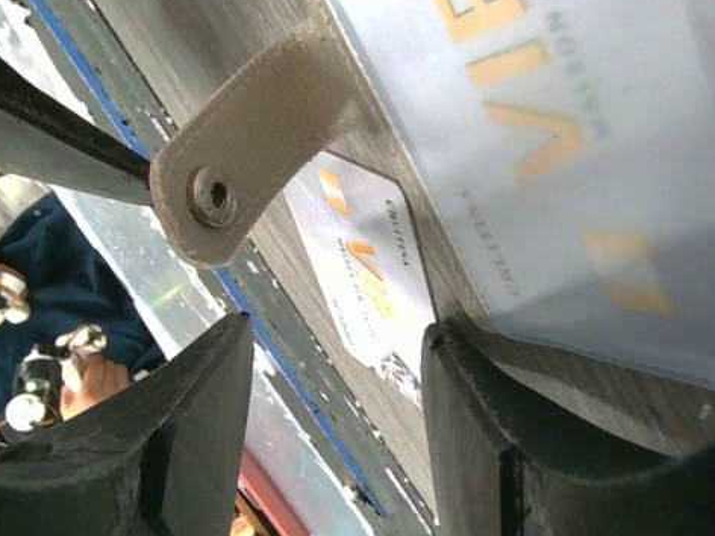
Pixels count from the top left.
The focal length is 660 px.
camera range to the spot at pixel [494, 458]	8 cm.
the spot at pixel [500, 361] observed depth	14 cm.
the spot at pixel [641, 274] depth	7 cm.
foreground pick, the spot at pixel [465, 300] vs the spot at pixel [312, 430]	The spot at pixel [465, 300].
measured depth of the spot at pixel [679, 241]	6 cm.
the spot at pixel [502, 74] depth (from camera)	7 cm.
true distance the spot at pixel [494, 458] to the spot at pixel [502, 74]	4 cm.
